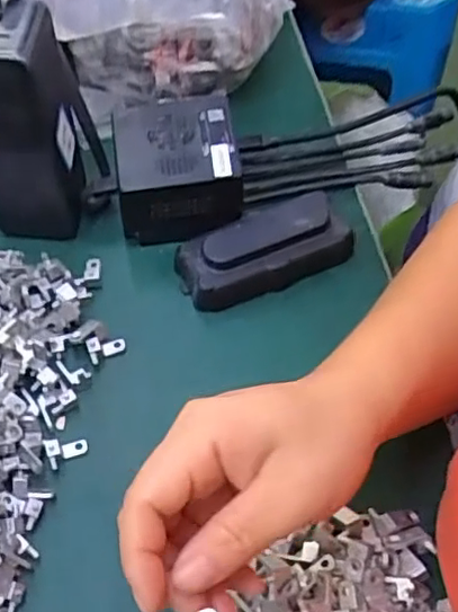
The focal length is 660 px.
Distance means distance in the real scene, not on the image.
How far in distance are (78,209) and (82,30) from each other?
0.334 ft

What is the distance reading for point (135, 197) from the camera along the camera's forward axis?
426 mm

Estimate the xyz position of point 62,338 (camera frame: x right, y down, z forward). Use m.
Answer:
(-0.103, 0.022, 0.401)

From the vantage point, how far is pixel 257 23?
19.74 inches

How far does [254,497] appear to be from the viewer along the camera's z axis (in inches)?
9.16

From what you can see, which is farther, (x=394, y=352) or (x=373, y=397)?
(x=394, y=352)

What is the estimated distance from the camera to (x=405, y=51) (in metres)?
0.985

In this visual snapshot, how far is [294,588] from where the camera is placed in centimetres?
29.8

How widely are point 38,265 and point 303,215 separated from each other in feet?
0.554

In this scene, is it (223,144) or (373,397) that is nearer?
(373,397)

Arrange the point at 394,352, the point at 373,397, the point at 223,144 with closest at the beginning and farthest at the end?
the point at 373,397 < the point at 394,352 < the point at 223,144

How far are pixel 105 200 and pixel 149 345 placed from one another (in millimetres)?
111

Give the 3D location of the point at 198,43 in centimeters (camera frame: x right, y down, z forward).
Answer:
(-2.4, -16.3, 48.1)

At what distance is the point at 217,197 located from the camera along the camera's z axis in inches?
17.16

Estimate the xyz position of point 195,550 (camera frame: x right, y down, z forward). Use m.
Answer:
(-0.012, 0.091, 0.232)

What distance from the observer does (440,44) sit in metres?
0.994

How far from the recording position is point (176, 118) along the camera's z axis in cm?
45.2

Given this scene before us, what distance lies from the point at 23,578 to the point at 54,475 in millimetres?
61

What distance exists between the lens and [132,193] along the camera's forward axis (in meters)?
0.423

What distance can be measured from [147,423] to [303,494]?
17.0cm

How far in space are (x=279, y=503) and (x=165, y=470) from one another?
1.68 inches

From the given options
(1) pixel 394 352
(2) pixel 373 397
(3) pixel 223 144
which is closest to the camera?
(2) pixel 373 397
